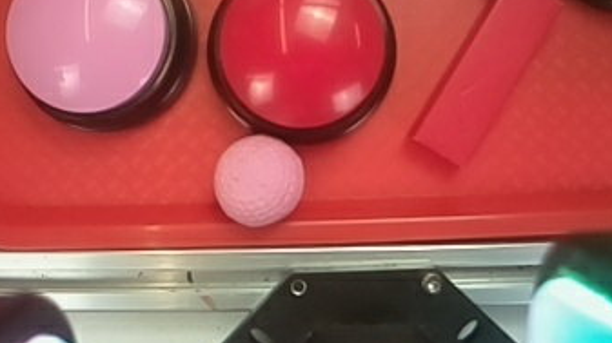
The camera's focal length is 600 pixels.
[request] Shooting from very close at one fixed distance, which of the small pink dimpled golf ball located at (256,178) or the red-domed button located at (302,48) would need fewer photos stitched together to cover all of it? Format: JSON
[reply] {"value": "the small pink dimpled golf ball"}
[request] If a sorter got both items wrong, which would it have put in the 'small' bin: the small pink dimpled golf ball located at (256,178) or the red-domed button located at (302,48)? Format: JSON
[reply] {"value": "the red-domed button"}
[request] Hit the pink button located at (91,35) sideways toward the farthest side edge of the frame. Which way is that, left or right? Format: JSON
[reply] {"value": "right"}
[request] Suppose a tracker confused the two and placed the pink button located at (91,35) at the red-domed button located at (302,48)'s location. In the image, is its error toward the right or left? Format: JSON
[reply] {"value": "right"}
